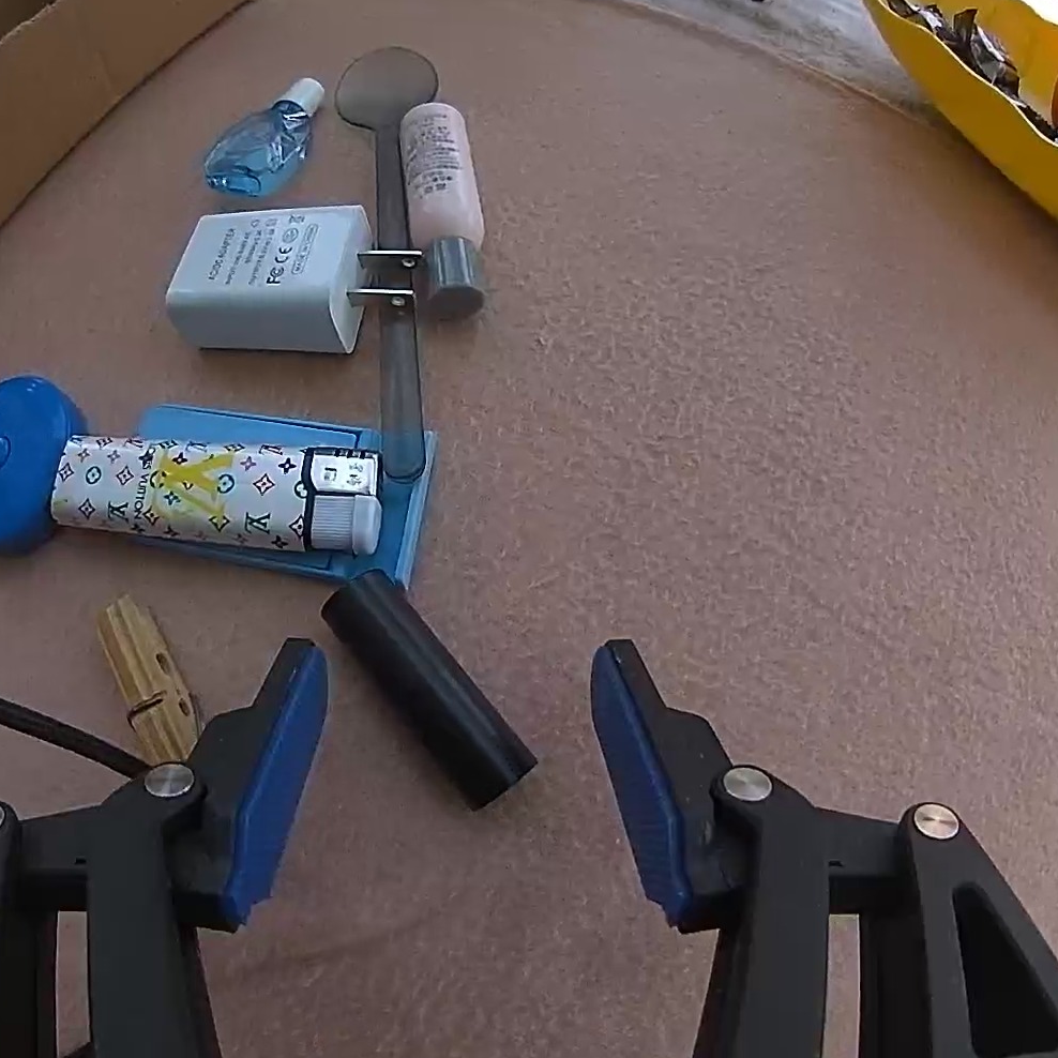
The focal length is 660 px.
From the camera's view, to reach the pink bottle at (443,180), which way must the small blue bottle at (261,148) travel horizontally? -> right
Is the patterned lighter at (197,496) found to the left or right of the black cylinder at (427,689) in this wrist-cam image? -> left
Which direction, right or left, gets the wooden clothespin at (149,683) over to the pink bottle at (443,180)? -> right
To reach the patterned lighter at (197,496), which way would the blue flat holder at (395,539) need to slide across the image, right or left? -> left
